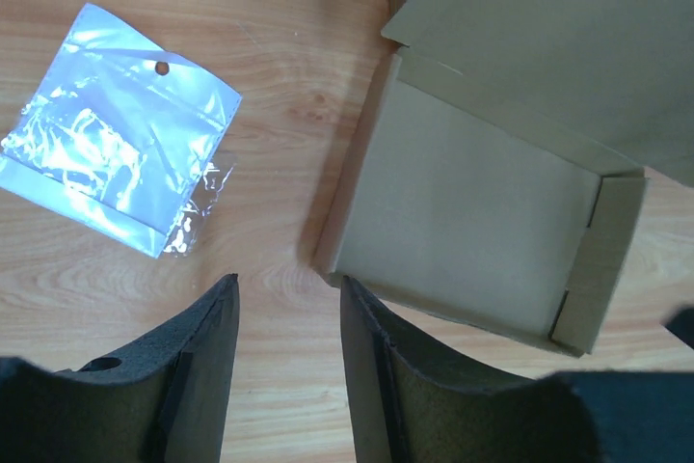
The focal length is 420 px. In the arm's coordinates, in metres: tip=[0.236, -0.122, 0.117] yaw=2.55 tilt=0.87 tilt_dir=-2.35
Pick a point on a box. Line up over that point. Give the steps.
Box: at (530, 100)
Where the gripper would land: (250, 255)
Error right in the picture: about 0.163 m
Error up in the picture: about 0.096 m
Picture right, in the arm's axes = (cos(yaw), sin(yaw)) = (cos(2.55), sin(2.55)) = (-0.830, 0.558)
Picture up, in the arm's axes = (-sin(yaw), cos(yaw)) = (-0.558, -0.830)
Move = error right * picture right + error up * picture up = 0.163 * (-0.830, 0.558) + 0.096 * (-0.558, -0.830) = (-0.189, 0.011) m
New position = tip + move = (0.236, -0.122) + (-0.189, 0.011) = (0.047, -0.111) m
Distance to move = sqrt((-0.189)^2 + 0.011^2) = 0.189 m
Already lined up (within 0.02 m)? 0.189 >= 0.02, so no
